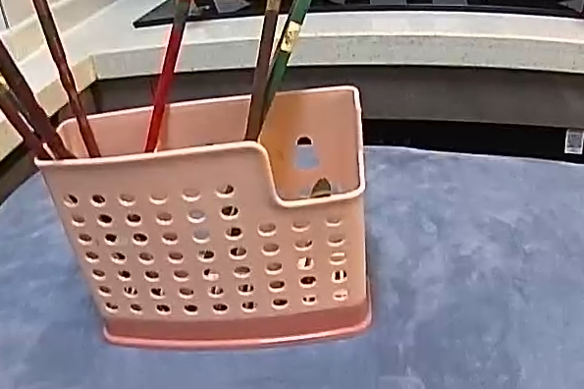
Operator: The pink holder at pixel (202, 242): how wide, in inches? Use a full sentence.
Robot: Side to side, the width of the pink holder at pixel (202, 242) is about 7 inches.
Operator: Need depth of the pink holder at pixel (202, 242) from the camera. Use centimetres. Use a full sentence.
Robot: Along the camera's viewing axis, the pink holder at pixel (202, 242) is 35 centimetres out.
